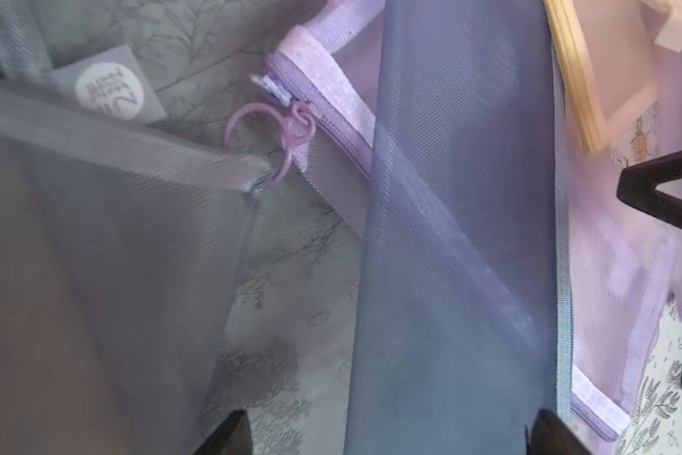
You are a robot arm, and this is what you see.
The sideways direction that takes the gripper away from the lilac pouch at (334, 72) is right.
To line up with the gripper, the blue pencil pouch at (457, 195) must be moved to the left in this image.
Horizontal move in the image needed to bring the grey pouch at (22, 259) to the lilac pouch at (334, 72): right.
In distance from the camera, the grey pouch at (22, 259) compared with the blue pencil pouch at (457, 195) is closer.
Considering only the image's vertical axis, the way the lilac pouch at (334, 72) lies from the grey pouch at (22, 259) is up.
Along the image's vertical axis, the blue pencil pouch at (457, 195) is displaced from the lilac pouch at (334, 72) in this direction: down.
